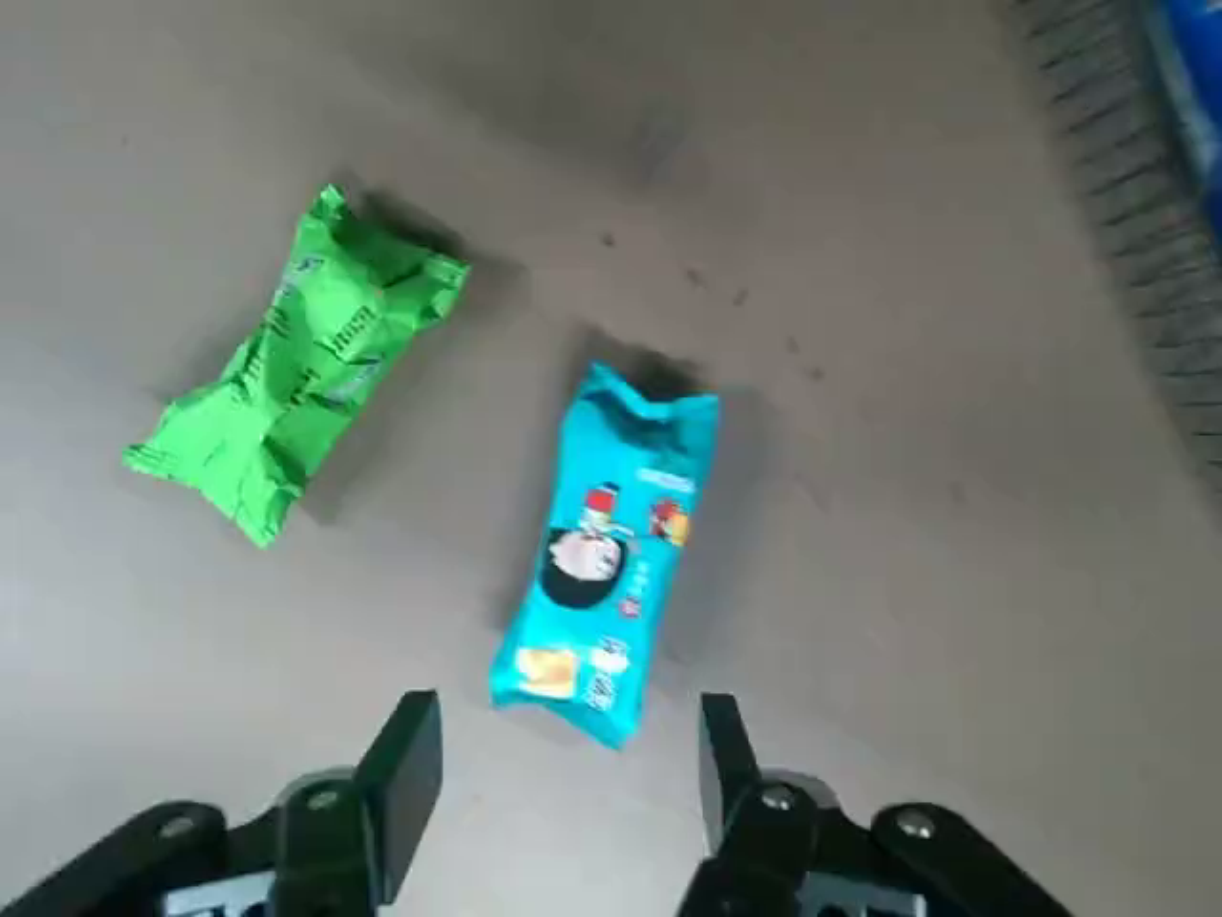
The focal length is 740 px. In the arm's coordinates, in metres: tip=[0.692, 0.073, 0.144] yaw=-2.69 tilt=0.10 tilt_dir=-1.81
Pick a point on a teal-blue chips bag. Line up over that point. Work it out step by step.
Teal-blue chips bag: at (602, 556)
Going straight down, the gripper lands at: (572, 609)
Offset right in the image ~ 0.010 m
Offset up in the image ~ 0.018 m
Image right, in the arm's axes = (cos(yaw), sin(yaw)) = (cos(-2.69), sin(-2.69)) = (-0.900, -0.436)
Image up, in the arm's axes = (-sin(yaw), cos(yaw)) = (0.436, -0.900)
Move = offset right * image right + offset up * image up = 0.010 * (-0.900, -0.436) + 0.018 * (0.436, -0.900) = (-0.001, -0.021) m
Goal = tip + move = (0.692, 0.073) + (-0.001, -0.021) = (0.691, 0.052) m
Length of the move = sqrt((-0.001)**2 + (-0.021)**2) = 0.021 m
Lined up before moving (within 0.02 m)? 0.021 >= 0.02, so no
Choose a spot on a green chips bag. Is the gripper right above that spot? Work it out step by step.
Green chips bag: at (298, 411)
Going straight down, the gripper lands at: (572, 609)
Offset right in the image ~ -0.090 m
Offset up in the image ~ 0.068 m
Image right, in the arm's axes = (cos(yaw), sin(yaw)) = (cos(-2.69), sin(-2.69)) = (-0.900, -0.436)
Image up, in the arm's axes = (-sin(yaw), cos(yaw)) = (0.436, -0.900)
Move = offset right * image right + offset up * image up = -0.090 * (-0.900, -0.436) + 0.068 * (0.436, -0.900) = (0.111, -0.022) m
Goal = tip + move = (0.692, 0.073) + (0.111, -0.022) = (0.803, 0.051) m
Length of the move = sqrt(0.111**2 + (-0.022)**2) = 0.113 m
Lined up (within 0.02 m)? 0.113 >= 0.02, so no
